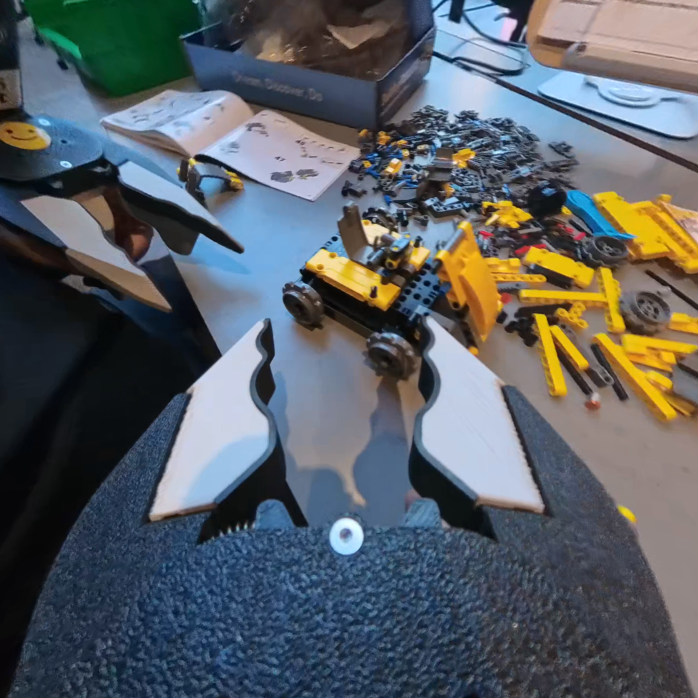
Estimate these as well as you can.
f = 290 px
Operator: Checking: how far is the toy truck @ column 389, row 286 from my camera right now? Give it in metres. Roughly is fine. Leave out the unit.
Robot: 0.22
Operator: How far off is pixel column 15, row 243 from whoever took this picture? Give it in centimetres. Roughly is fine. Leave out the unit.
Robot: 20
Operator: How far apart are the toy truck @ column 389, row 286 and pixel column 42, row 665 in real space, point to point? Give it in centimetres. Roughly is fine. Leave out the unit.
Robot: 21
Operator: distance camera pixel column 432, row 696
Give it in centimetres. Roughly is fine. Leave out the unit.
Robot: 4
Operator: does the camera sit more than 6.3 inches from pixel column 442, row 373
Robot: no
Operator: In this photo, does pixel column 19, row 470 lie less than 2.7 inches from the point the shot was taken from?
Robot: no
